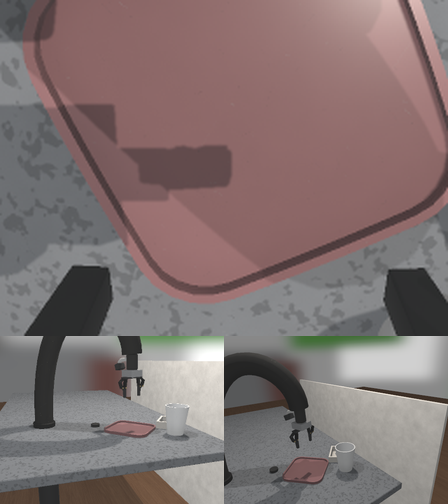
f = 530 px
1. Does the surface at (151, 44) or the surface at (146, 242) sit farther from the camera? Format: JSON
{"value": "surface at (146, 242)"}
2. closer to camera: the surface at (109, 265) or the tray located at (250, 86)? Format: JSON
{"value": "tray located at (250, 86)"}
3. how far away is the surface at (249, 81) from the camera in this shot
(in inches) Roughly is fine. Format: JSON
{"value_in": 9}
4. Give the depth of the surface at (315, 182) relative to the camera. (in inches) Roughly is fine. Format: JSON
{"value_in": 10}
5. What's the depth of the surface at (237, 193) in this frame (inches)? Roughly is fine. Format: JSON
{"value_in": 10}
